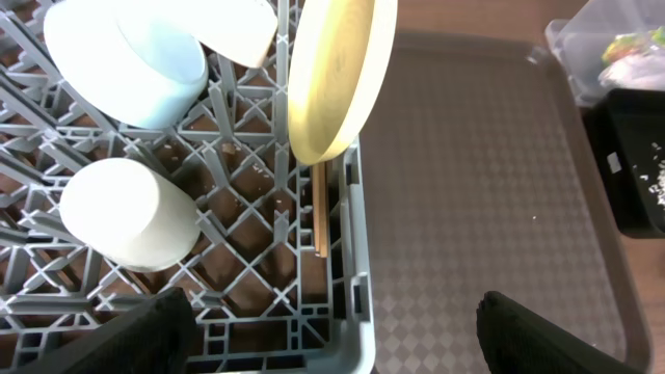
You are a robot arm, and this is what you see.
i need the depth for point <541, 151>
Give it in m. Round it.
It's 0.41 meters away.
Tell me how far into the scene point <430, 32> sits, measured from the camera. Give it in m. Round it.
0.43 meters.
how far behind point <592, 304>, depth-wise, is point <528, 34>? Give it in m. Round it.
About 0.12 meters further away.
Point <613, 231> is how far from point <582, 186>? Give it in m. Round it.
Around 0.06 meters, point to point.
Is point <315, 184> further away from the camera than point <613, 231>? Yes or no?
No.
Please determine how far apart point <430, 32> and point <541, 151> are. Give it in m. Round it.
They're about 0.20 meters apart.
